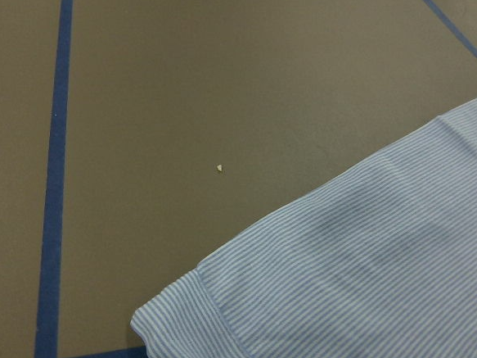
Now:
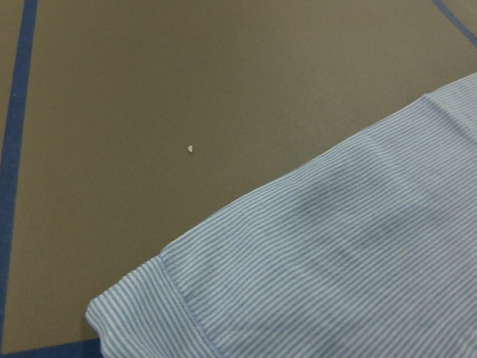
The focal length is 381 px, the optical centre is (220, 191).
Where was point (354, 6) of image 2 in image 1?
[369, 28]
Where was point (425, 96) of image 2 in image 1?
[438, 117]
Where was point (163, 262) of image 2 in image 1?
[199, 275]
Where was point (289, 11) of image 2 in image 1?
[307, 32]
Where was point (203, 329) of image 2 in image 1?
[237, 338]
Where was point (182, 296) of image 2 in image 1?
[218, 307]
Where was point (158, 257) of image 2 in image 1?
[195, 271]
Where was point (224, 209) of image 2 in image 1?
[253, 226]
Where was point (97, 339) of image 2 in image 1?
[142, 345]
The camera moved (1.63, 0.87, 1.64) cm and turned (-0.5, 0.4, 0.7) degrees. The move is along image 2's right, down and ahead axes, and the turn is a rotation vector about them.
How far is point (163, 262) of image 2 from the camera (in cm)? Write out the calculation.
Same point in image 1: (199, 275)
Lens distortion: small
Without the rotation = (199, 275) rotated by (0.5, -0.4, -0.7) degrees = (197, 272)
Shift in x = 197 − 163 = 34 px
Pixels from centre = 197 − 220 = -23 px
Depth = (focal length × move right − pixels from centre × move ahead) / shift = (381 × 1.63 − (-23) × 1.64) / 34 = (621.03 − (-37.72)) / 34 = 658.75 / 34 = 19.4 cm
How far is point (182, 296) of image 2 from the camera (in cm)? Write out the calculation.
Same point in image 1: (218, 307)
Lens distortion: small
Without the rotation = (218, 307) rotated by (0.5, -0.4, -0.7) degrees = (217, 303)
Shift in x = 217 − 182 = 35 px
Pixels from centre = 217 − 220 = -3 px
Depth = (focal length × move right − pixels from centre × move ahead) / shift = (381 × 1.63 − (-3) × 1.64) / 35 = (621.03 − (-4.92)) / 35 = 625.95 / 35 = 17.9 cm
